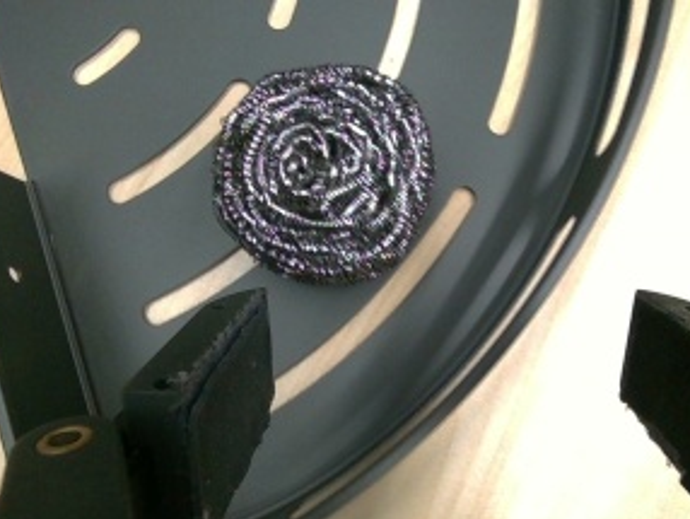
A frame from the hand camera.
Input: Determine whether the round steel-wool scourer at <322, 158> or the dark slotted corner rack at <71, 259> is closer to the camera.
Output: round steel-wool scourer
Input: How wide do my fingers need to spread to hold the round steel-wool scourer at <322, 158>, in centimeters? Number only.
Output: 5.5
